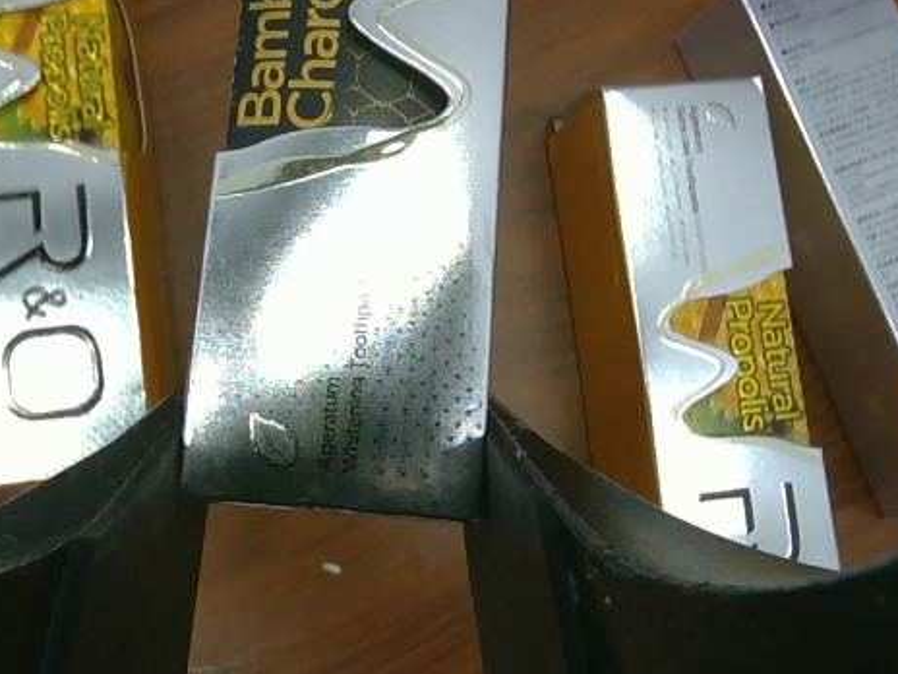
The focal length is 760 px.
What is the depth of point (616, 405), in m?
0.22
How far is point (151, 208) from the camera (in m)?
0.22
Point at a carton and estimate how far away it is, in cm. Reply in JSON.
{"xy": [678, 258], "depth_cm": 20.3}
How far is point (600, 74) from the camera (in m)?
0.25
